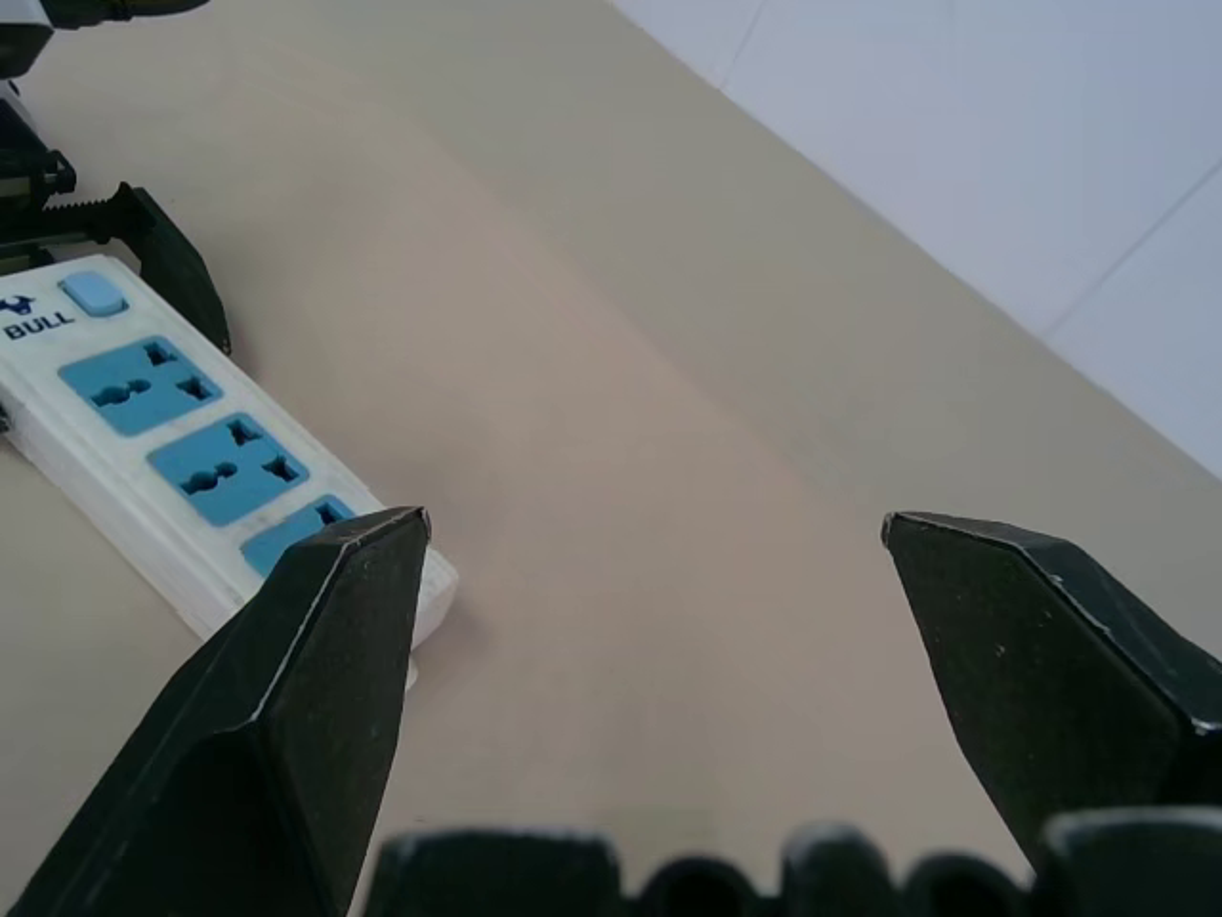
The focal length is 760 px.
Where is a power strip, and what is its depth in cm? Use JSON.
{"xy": [172, 449], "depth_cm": 22.1}
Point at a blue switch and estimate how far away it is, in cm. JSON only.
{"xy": [90, 291], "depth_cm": 24.3}
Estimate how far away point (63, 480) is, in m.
0.224
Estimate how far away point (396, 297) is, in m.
0.357
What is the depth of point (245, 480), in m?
0.224
